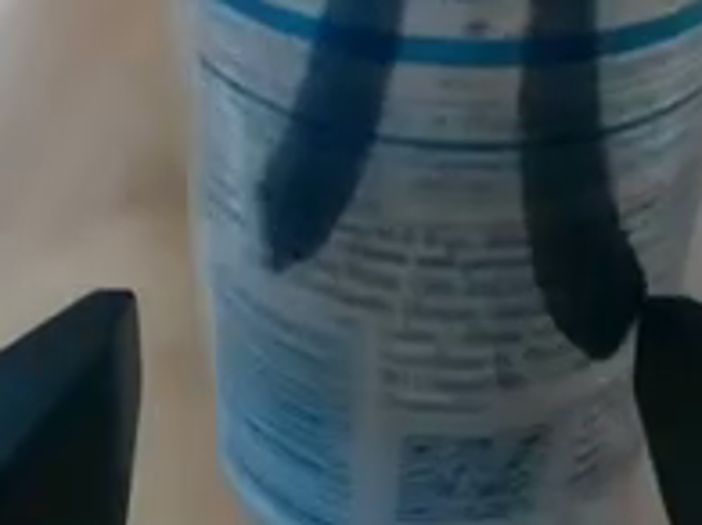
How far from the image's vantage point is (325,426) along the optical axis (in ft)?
0.378

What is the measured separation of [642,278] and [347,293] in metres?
0.027

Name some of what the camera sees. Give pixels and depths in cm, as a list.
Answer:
- can (473, 23): 8.4 cm

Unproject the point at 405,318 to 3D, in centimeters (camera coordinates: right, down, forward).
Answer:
(0.4, 0.5, 10.3)

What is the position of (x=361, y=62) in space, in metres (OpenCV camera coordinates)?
(0.001, -0.015, 0.087)

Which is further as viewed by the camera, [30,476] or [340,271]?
[340,271]

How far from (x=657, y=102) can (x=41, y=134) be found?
0.132 meters

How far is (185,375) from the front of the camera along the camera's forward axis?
16.0 centimetres

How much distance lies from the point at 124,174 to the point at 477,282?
10.5 centimetres

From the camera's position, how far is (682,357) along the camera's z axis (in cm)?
9.8

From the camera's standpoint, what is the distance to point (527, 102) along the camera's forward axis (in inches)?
3.50

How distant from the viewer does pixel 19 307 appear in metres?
0.169

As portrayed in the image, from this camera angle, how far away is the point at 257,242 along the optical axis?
10.4 centimetres

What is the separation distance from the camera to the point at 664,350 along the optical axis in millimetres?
103

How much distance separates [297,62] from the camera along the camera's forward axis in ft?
0.292

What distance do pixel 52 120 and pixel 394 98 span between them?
12.7cm
